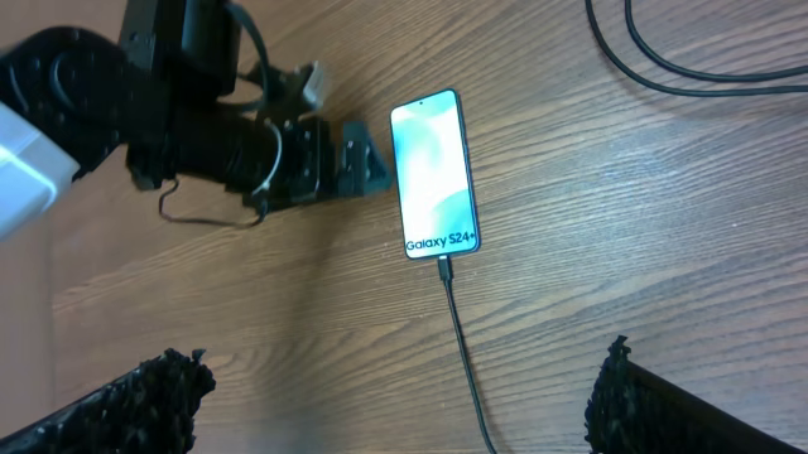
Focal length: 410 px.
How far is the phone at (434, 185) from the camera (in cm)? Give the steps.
Actual size ≈ 15.7 cm
Opposite edges: (423, 98), (444, 254)
Size in pixels = √((444 − 423)² + (254 − 98)²) = 157 px
Distance from the camera = focal length × actual size / size in pixels = 410 × 15.7 / 157 = 41.0 cm
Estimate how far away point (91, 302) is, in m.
0.680
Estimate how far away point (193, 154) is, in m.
0.273
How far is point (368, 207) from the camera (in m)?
0.437
